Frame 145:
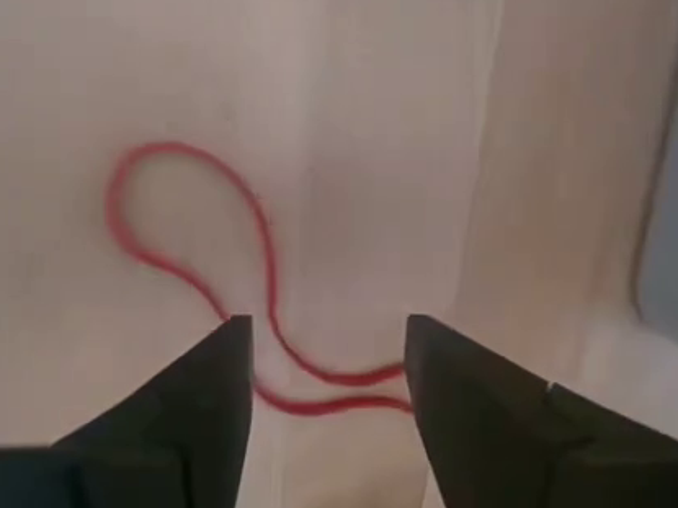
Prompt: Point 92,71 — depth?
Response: 111 millimeters

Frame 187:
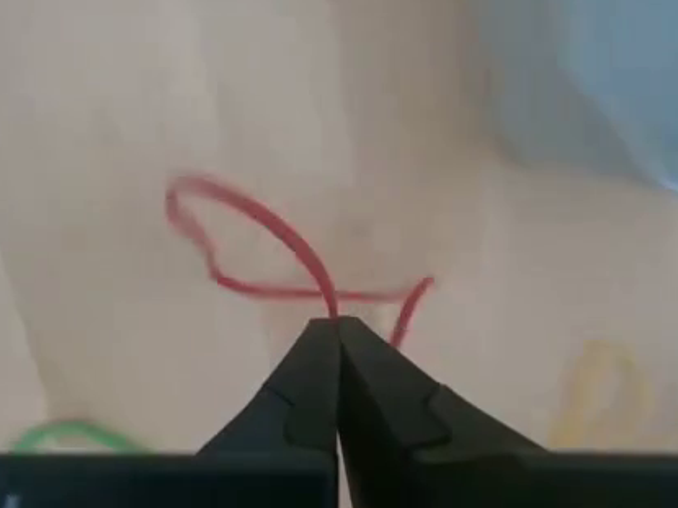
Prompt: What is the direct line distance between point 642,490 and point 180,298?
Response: 190 millimeters

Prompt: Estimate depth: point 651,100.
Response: 244 millimeters

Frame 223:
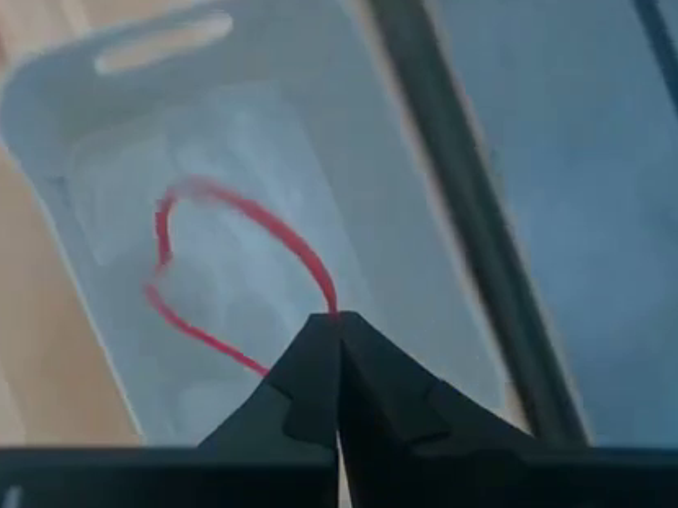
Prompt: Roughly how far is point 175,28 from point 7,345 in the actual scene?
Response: 158 millimeters

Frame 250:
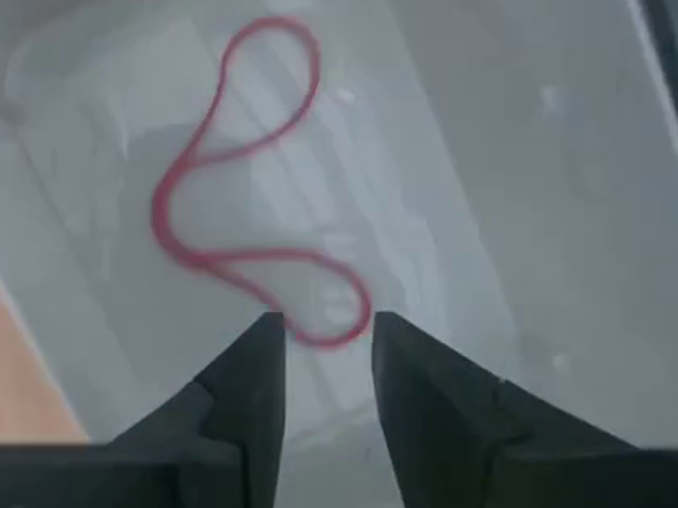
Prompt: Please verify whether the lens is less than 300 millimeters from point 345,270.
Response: yes

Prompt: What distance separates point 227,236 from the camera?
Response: 167 millimeters

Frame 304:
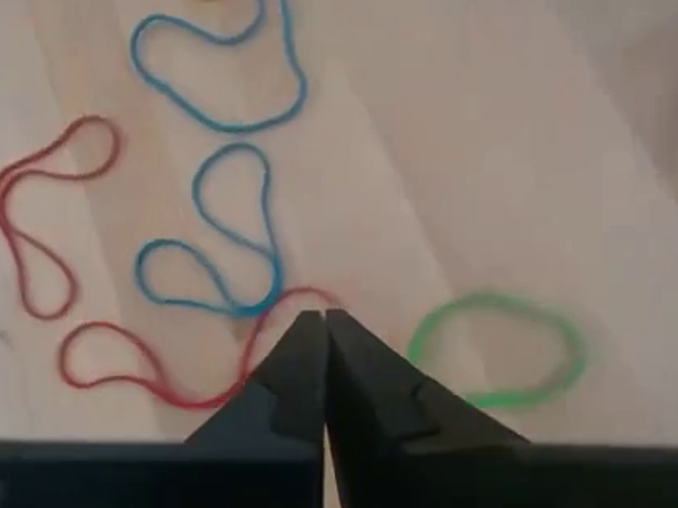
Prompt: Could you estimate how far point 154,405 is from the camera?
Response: 230 millimeters

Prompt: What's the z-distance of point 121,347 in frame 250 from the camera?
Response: 162 millimeters

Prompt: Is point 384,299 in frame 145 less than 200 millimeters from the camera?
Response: yes

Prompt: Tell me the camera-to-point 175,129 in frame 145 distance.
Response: 120 millimeters

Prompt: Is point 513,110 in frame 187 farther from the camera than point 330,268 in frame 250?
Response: yes

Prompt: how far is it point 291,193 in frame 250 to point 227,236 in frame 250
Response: 25 millimeters

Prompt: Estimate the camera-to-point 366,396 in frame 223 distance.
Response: 73 millimeters

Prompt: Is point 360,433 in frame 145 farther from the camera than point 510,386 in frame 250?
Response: yes

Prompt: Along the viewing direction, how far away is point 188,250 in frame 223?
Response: 251 millimeters

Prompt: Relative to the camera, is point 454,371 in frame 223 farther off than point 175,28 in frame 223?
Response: yes

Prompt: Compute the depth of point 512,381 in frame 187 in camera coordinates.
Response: 255 millimeters

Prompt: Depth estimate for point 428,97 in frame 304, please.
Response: 244 millimeters

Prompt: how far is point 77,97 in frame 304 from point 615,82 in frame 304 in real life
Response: 250 millimeters

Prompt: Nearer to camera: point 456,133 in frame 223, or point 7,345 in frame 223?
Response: point 7,345 in frame 223

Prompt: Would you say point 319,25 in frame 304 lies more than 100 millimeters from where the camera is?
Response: yes

